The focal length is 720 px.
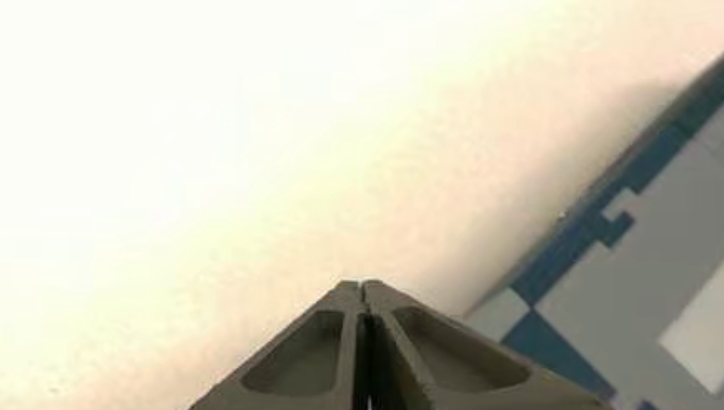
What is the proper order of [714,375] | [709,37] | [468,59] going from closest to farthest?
[714,375], [468,59], [709,37]

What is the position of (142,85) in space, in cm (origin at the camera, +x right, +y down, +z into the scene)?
(-10.8, -5.9, 34.7)

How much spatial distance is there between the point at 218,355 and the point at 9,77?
17.0 cm

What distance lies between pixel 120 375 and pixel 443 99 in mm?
203

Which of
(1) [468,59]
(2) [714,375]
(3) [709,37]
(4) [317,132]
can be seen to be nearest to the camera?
(2) [714,375]

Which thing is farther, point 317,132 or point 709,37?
point 709,37

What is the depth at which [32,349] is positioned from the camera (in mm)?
296

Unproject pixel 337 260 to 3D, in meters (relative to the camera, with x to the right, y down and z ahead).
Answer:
(-0.012, 0.025, 0.331)

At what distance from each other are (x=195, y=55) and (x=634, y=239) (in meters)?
0.222

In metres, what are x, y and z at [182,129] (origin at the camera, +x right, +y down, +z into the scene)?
(-0.087, -0.037, 0.342)

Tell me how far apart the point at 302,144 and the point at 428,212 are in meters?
0.069

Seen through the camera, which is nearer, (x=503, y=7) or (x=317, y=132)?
(x=317, y=132)

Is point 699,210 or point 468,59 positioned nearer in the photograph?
point 699,210

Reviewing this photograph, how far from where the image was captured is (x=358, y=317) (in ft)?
0.388

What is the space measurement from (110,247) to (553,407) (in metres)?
0.270

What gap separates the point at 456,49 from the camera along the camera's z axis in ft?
1.256

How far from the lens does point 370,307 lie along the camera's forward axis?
12.4 centimetres

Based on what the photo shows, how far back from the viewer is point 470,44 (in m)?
0.385

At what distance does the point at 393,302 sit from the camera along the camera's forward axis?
0.124 meters

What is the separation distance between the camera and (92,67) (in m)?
0.346

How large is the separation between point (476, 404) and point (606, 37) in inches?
14.05

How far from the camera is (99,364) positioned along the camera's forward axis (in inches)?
11.77

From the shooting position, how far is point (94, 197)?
1.061 feet
